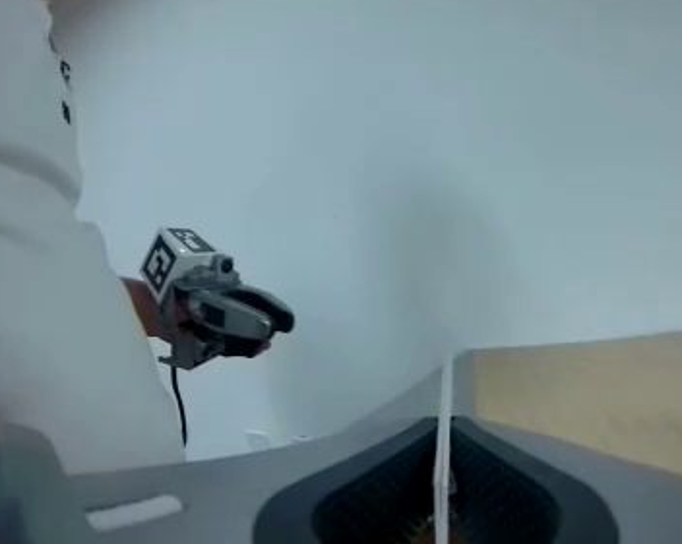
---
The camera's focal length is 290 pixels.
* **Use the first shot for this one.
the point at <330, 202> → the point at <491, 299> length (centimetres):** 51.8
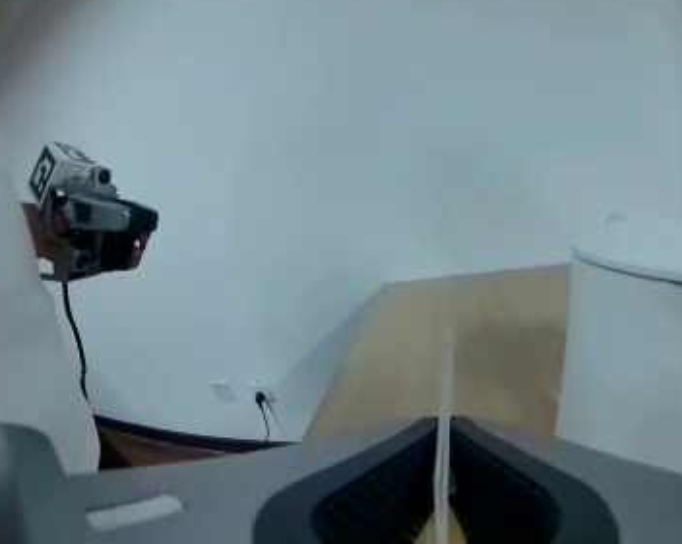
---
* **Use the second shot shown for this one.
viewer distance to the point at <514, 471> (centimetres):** 6.2
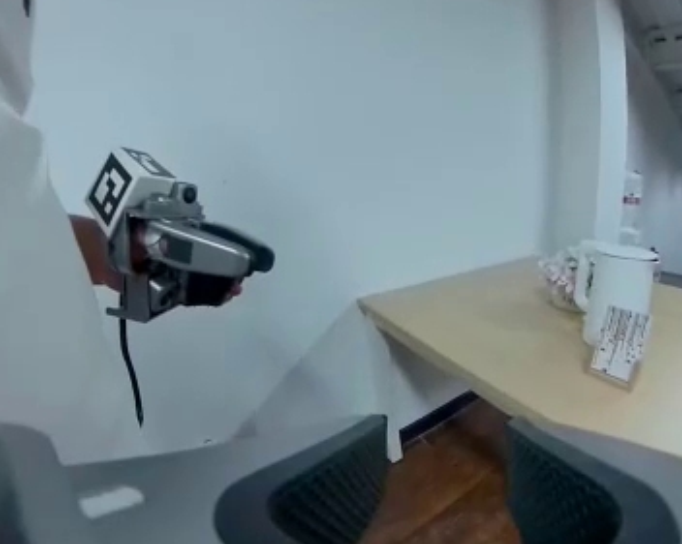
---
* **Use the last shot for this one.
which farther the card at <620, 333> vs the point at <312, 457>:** card at <620, 333>
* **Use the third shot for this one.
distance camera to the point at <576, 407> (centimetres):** 35.4
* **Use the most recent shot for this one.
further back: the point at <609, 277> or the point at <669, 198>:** point at <669, 198>
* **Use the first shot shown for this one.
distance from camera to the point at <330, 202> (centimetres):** 83.1
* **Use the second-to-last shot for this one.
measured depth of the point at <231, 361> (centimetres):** 121.7
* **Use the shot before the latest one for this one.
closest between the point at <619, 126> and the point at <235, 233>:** point at <619, 126>
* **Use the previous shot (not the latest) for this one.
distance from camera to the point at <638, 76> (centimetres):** 44.2
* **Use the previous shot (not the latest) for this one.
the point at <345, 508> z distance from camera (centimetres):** 7.0
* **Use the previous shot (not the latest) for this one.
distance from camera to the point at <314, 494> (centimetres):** 6.8
